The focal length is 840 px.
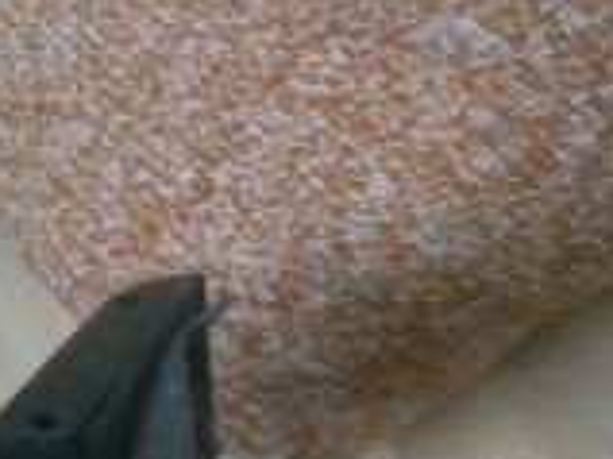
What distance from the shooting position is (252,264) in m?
0.127

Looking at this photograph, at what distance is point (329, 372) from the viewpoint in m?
0.127

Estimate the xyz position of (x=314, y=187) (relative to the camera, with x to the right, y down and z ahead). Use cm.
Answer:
(0.2, -0.7, 13.8)

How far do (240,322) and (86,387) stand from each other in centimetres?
4.8

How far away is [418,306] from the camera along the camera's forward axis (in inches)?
4.93

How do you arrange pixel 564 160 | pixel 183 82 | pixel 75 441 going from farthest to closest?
1. pixel 183 82
2. pixel 564 160
3. pixel 75 441

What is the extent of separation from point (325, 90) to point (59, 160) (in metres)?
0.059

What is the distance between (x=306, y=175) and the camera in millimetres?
139

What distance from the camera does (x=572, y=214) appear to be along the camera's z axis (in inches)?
4.66

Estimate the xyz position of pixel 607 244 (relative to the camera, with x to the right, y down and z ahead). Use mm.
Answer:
(44, 2, 118)

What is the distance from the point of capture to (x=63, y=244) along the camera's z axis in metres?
0.165

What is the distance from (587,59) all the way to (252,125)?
0.059m

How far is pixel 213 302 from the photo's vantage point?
124mm

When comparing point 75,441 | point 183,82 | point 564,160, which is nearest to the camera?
point 75,441

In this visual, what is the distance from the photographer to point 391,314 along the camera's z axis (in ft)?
0.415

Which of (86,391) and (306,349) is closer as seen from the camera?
(86,391)

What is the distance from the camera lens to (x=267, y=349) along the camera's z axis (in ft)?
0.392

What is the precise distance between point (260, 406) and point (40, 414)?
52 millimetres

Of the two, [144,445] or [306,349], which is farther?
[306,349]

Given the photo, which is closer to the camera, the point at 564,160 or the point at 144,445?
the point at 144,445

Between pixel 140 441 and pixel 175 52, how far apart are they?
10.4cm

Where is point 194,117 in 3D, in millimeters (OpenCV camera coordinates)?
(-20, -20, 158)

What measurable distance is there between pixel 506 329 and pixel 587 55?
0.043 meters
